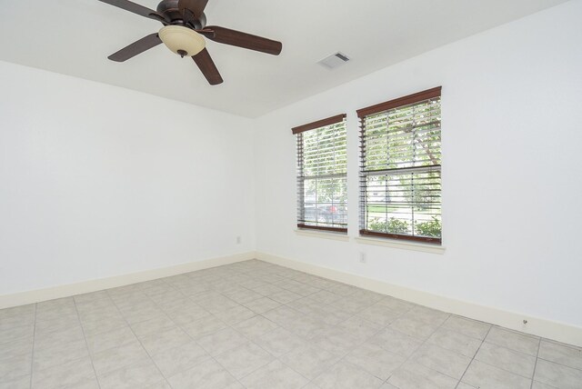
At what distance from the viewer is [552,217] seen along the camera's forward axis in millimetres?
2086

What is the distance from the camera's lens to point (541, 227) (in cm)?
213

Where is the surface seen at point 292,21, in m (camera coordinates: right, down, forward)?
(0.01, -1.43, 2.21)

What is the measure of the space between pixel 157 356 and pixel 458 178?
2935 mm

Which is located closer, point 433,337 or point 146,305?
point 433,337

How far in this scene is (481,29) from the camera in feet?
7.70

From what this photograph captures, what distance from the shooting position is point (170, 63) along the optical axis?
9.43 ft

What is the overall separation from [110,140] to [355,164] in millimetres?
3166

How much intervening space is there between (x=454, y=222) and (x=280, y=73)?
245 centimetres

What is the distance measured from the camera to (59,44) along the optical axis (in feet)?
8.25

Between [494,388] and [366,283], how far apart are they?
5.51 ft

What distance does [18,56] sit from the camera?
274 cm

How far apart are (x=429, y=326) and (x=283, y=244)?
8.25 ft

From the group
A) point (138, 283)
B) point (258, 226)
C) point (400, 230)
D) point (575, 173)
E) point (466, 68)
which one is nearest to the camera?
point (575, 173)

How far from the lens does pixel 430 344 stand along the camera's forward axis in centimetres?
204

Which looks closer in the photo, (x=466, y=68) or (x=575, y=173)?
(x=575, y=173)

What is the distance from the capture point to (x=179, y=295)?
3107mm

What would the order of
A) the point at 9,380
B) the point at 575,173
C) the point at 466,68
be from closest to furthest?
the point at 9,380
the point at 575,173
the point at 466,68

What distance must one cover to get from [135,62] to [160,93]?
910mm

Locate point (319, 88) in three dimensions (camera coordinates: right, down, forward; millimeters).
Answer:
(389, -1440, 3633)

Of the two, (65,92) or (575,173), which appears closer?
(575,173)

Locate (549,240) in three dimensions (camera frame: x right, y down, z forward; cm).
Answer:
(203, 36, 210)

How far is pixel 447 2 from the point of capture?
2.00 meters
